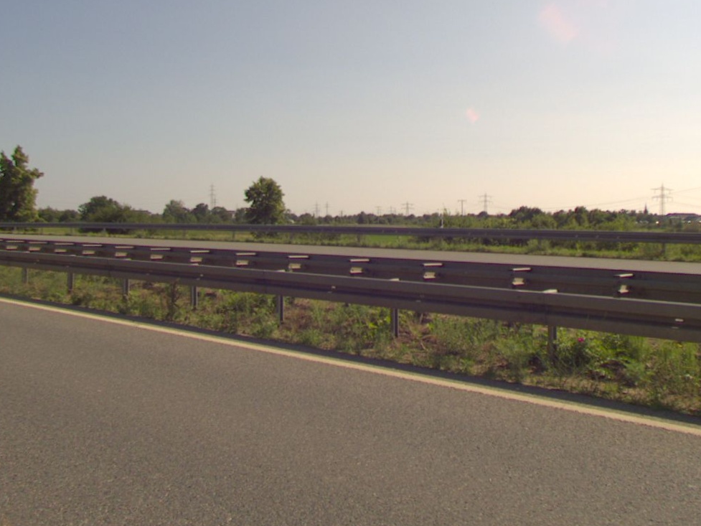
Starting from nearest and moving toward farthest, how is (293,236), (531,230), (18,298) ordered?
(18,298), (531,230), (293,236)

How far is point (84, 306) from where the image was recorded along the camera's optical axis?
39.7 ft

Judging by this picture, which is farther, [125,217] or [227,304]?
[125,217]

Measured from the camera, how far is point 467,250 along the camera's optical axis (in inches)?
985

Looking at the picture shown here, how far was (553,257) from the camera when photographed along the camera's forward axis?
73.0 feet

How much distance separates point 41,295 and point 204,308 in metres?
4.87

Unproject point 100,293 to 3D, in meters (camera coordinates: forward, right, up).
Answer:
(13.60, -4.64, -0.53)

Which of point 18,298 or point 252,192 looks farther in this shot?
point 252,192

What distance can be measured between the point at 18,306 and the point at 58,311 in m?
1.20

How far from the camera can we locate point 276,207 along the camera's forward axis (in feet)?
125

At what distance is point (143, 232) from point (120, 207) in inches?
358

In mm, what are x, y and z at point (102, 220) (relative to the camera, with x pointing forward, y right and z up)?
(47923, -16424, 2790)

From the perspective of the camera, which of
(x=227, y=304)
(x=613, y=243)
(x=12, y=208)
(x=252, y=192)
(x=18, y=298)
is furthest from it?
(x=12, y=208)

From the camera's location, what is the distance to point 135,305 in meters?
11.3

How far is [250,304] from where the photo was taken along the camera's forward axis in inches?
418

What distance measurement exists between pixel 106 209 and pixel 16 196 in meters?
14.7

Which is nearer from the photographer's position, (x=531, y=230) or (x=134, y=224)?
(x=531, y=230)

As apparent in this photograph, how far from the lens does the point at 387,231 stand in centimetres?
2728

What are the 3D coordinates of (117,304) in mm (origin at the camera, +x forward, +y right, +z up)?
(12145, -3874, -659)

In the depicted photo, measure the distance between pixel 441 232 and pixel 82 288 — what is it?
19.3 metres

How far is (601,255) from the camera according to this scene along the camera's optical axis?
21808 mm

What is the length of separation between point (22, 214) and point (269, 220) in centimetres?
2952

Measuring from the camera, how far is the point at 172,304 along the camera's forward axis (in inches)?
465
